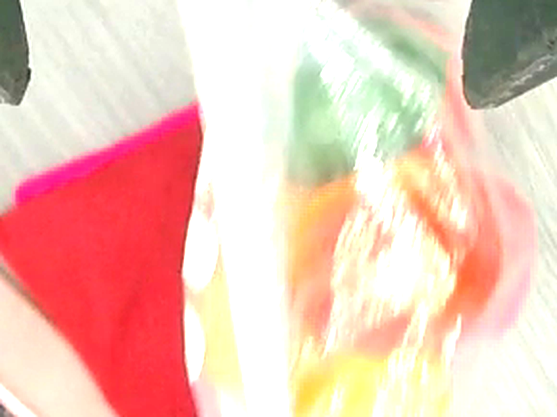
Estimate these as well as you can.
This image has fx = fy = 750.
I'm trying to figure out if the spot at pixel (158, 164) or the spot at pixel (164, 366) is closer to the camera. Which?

the spot at pixel (158, 164)

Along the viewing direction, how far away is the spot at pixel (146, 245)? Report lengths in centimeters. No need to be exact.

around 45 cm

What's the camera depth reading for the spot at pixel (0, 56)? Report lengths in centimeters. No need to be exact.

around 13 cm

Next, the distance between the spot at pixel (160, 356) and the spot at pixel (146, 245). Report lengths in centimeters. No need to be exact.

around 9 cm

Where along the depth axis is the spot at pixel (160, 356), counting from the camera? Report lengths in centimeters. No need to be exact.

around 50 cm

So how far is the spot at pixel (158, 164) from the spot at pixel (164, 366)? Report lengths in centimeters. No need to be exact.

around 15 cm

